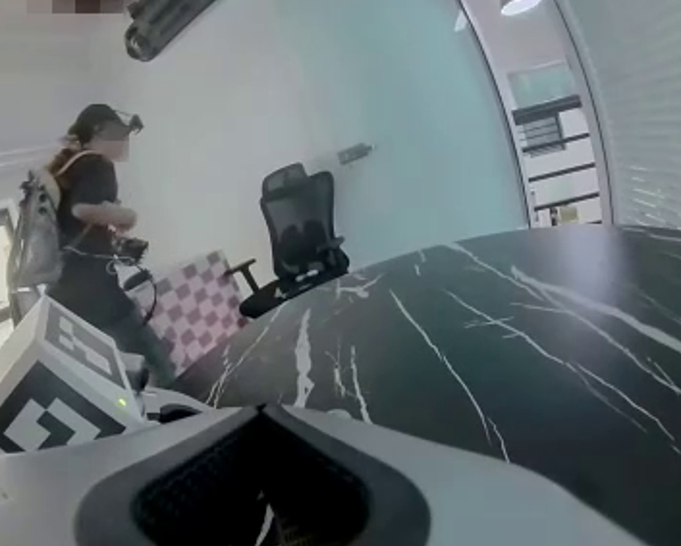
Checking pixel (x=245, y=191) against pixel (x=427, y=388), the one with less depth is pixel (x=427, y=388).
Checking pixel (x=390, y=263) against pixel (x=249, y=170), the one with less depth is pixel (x=390, y=263).
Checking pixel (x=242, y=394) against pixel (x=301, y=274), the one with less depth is pixel (x=242, y=394).
